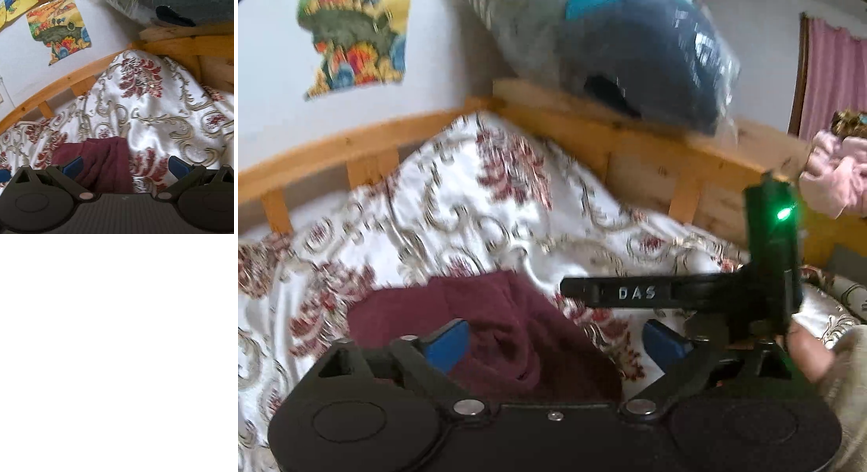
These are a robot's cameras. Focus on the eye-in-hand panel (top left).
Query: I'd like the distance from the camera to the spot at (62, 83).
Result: 55.8 cm.
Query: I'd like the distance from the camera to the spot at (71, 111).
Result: 52.5 cm.
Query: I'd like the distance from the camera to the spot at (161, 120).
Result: 29.3 cm.
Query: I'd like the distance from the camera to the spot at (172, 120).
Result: 27.7 cm.
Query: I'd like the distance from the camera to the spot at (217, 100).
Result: 22.5 cm.
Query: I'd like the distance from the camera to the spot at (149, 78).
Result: 37.0 cm.
